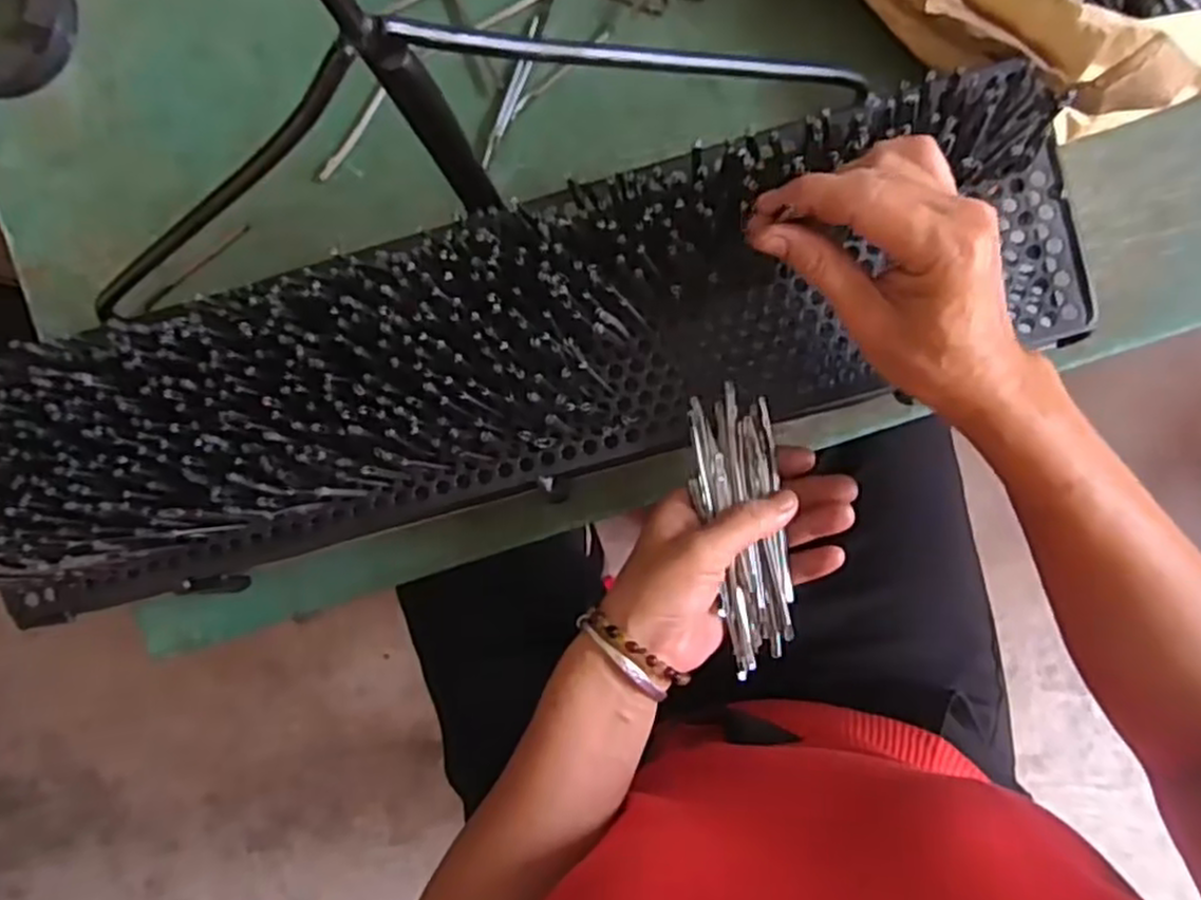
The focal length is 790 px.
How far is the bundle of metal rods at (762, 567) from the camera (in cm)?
40.2
